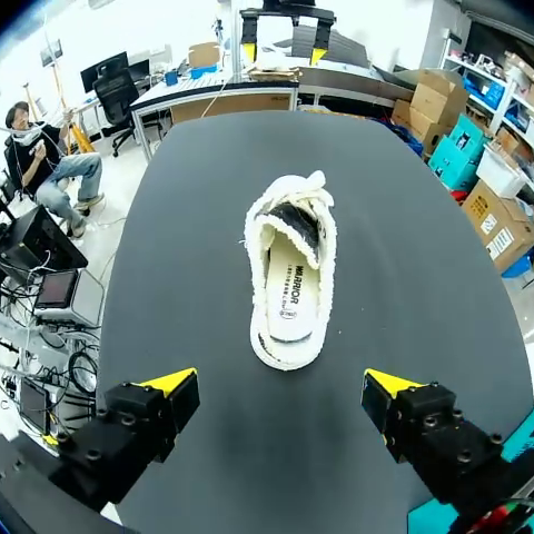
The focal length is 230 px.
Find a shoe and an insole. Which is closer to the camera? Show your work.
Shoe: pixel (289, 225), depth ≈ 20.1 cm
Insole: pixel (292, 280), depth ≈ 25.9 cm
Comparison: 20.1 < 25.9
Answer: shoe
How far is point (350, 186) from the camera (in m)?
0.39
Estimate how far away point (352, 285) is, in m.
0.29
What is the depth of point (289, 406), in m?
0.22
